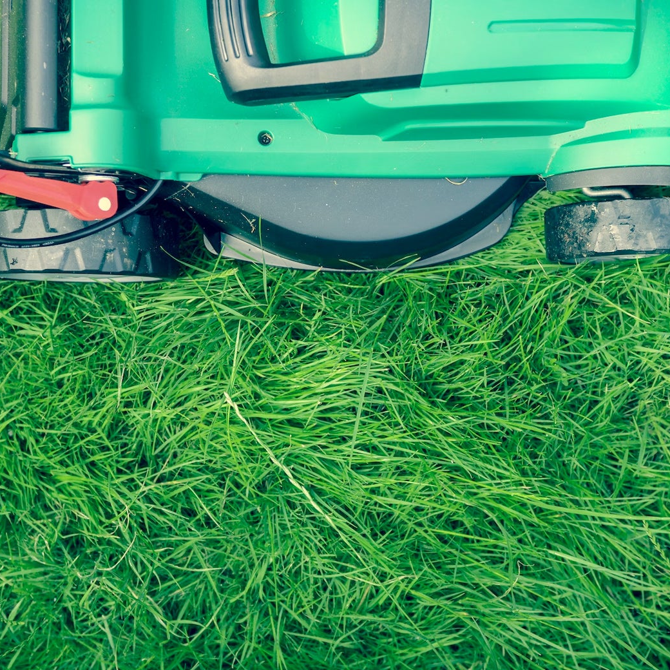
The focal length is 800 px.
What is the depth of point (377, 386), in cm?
70.0
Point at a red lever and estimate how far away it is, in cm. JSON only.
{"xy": [55, 193], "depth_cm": 58.1}
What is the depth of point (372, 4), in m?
0.549
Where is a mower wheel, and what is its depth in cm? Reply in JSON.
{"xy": [78, 257], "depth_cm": 62.0}
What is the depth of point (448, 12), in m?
0.547
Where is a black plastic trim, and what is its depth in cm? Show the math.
Location: (352, 217)
Edges: (177, 202), (539, 187)
Apparent size = sqrt((539 - 177)**2 + (202 - 187)**2) = 362 px
True size ~ 28.8 cm
Distance = focal length * true size / apparent size = 800 * 28.8 / 362 = 63.6 cm
